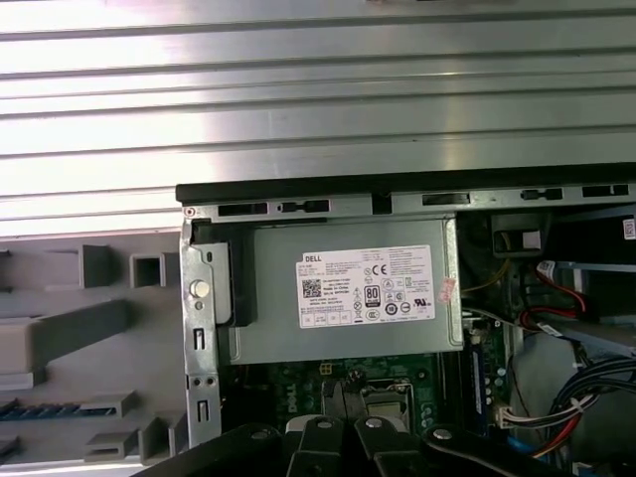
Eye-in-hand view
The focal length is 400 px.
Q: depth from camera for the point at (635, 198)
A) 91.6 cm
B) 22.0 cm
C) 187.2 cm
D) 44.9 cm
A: B)
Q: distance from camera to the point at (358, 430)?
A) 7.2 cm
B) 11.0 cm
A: B)
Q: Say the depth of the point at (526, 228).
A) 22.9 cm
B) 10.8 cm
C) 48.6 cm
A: A)
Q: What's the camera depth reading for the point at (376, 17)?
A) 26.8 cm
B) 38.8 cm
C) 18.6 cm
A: B)
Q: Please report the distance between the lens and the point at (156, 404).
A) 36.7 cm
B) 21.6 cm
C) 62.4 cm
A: A)
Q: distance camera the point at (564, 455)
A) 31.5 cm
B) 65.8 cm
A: A)
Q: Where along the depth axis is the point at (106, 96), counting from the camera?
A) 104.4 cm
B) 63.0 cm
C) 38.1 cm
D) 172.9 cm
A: C)
